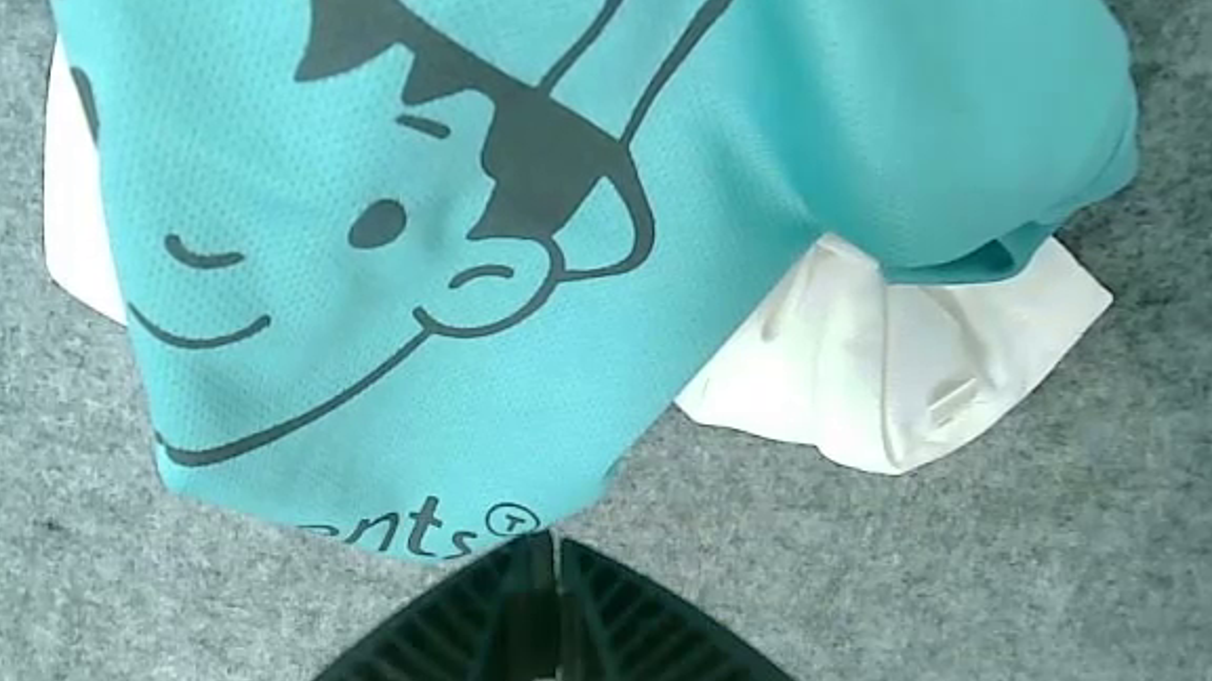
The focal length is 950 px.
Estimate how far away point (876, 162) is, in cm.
13.8
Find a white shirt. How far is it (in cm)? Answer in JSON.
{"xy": [914, 360], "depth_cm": 21.9}
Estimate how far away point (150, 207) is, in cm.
12.9
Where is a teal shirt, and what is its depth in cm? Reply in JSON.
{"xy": [470, 167], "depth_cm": 14.3}
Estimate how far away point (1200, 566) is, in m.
0.237
